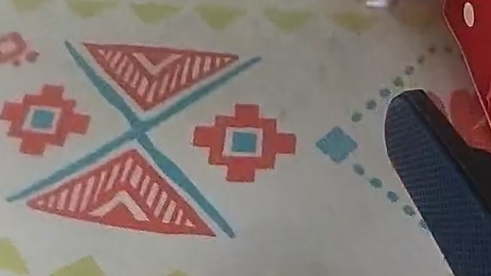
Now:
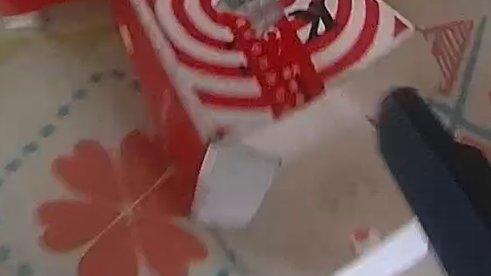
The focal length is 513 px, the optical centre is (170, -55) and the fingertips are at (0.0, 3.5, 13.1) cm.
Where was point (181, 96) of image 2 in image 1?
out of view
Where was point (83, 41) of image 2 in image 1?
[420, 22]
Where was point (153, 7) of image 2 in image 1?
out of view
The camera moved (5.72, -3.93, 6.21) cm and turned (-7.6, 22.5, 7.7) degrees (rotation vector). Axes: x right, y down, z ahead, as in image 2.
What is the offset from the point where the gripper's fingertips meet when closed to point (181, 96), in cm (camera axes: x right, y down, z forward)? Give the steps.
Same point in image 1: out of view, so can't triangulate
Estimated depth ~ 11.6 cm
Right of the camera = (x - centre x) * depth / focal length = (181 - 170) * 11.6 / 513 = 0.2 cm
Down from the camera = (y - centre y) * depth / focal length = (96 - (-55)) * 11.6 / 513 = 3.4 cm
From the fingertips = (right, down, depth) - fingertips = (0.2, 3.4, 11.6) - (0.0, 3.5, 13.1) = (0.2, -0.1, -1.5) cm
Between the fingers? yes
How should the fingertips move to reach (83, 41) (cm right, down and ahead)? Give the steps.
Same point in image 1: (420, 22)
Lens distortion: too large to triangulate
Estimated depth ~ 18.1 cm
Right of the camera = (x - centre x) * depth / focal length = (83 - 170) * 18.1 / 513 = -3.1 cm
Down from the camera = (y - centre y) * depth / focal length = (41 - (-55)) * 18.1 / 513 = 3.4 cm
From the fingertips = (right, down, depth) - fingertips = (-3.1, 3.4, 18.1) - (0.0, 3.5, 13.1) = (-3.1, -0.1, 5.0) cm
Between the fingers? no
